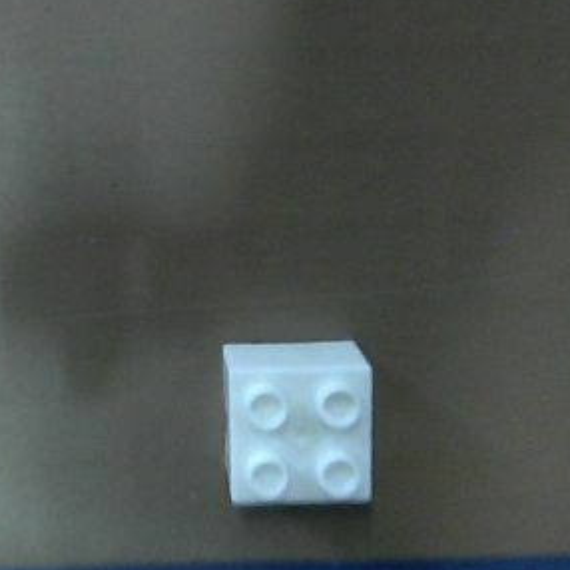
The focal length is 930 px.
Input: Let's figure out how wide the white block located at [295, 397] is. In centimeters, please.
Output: 3.2 centimeters.
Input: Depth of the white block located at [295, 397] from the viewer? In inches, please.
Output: 8.2 inches.
